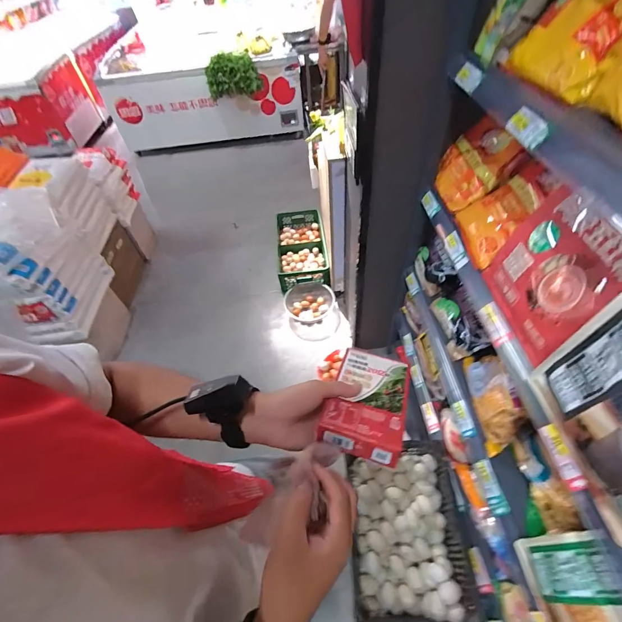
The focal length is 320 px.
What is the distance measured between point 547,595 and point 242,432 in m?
0.645

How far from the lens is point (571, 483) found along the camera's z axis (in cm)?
49.2

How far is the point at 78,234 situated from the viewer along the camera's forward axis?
146.0 centimetres

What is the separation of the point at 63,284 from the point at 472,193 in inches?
63.31

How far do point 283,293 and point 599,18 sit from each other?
166.4 centimetres

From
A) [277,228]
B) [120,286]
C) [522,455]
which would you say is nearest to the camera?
[522,455]

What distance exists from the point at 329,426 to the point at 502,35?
2.459 feet

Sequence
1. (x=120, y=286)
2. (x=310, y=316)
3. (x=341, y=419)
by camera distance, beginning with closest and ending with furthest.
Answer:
1. (x=341, y=419)
2. (x=310, y=316)
3. (x=120, y=286)

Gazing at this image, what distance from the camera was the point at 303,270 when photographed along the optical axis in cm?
188.3

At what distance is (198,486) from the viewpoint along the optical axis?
359 mm

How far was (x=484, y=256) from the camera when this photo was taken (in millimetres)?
723

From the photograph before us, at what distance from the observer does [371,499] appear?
3.376 ft

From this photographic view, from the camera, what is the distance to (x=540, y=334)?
55.7cm

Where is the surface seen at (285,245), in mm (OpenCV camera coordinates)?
(-172, -444, 2170)

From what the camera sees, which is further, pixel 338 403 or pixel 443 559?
pixel 443 559

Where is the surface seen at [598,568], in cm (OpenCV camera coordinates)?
(45.3, 40.6, 50.8)

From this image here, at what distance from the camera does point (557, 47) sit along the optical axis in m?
0.513

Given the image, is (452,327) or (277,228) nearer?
(452,327)

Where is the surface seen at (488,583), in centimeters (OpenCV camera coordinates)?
(45.9, 70.6, 83.5)

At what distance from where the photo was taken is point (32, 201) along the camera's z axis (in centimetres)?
138.9

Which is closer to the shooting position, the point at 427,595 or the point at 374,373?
the point at 374,373

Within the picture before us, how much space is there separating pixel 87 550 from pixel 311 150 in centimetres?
203.1

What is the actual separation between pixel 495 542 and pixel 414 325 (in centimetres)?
70.6
